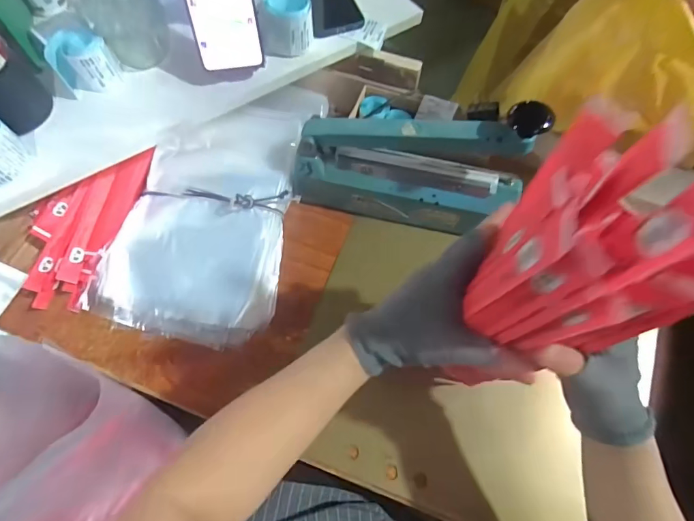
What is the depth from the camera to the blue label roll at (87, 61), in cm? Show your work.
Opposite edges: (46, 60), (117, 60)
Real size across the line of sight ≈ 9.0 cm
Size in the image = 117 - 46 = 71 px
Focal length ≈ 380 px
Distance from the camera = focal length × real size / size in the image = 380 × 9.0 / 71 = 48.2 cm
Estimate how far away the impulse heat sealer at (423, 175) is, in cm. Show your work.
Opposite edges: (298, 145), (553, 126)
Real size across the line of sight ≈ 32.1 cm
Size in the image = √((553 - 298)² + (145 - 126)²) = 256 px
Distance from the camera = focal length × real size / size in the image = 380 × 32.1 / 256 = 47.6 cm
